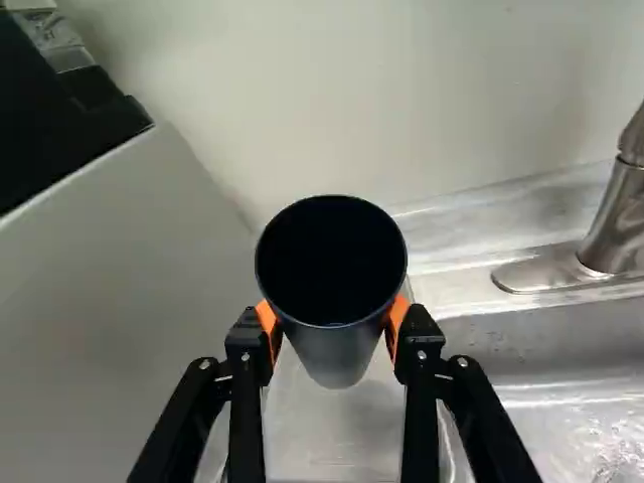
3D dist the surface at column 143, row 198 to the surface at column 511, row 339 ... 50 centimetres
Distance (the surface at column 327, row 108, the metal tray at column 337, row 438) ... 41 centimetres
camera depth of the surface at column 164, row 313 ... 23 centimetres
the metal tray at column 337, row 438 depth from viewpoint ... 27 centimetres
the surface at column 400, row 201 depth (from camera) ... 40 centimetres
